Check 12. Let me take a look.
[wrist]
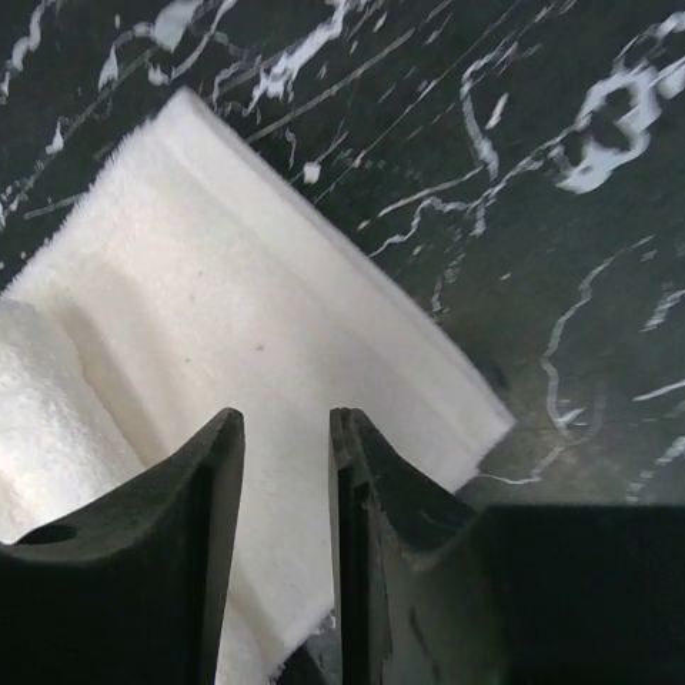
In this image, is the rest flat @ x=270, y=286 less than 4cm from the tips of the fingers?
no
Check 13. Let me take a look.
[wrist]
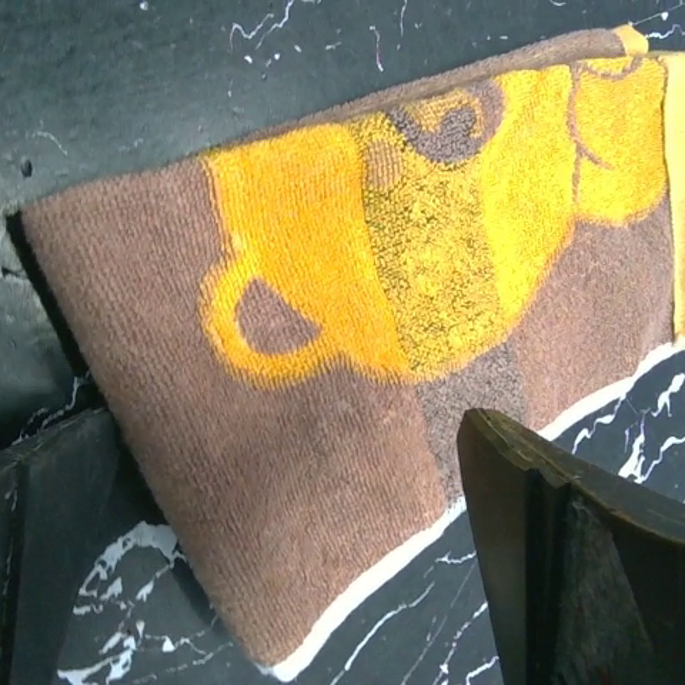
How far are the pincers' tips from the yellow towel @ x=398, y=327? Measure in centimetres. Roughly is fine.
approximately 5cm
